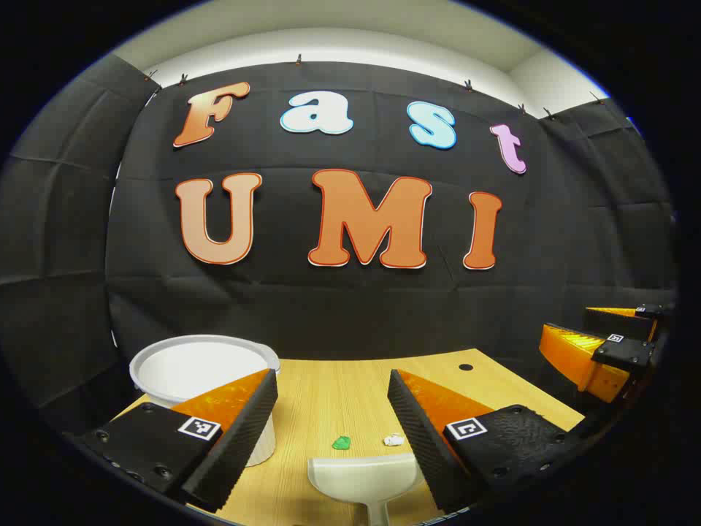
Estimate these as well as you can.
The distance between the lens and pixel x=421, y=128 is 60 centimetres.
The tabletop at pixel x=331, y=394 and pixel x=445, y=179 are 77 centimetres apart.
When pixel x=490, y=364 and the tabletop at pixel x=331, y=394 are compared by distance to the camera, the closer is the tabletop at pixel x=331, y=394.
The camera is separated from the green scrap at pixel x=341, y=442 by 33 centimetres.
Of pixel x=445, y=179 and pixel x=208, y=395, the camera is closer to pixel x=208, y=395.
Looking through the camera, pixel x=142, y=196 is about 54 centimetres away.
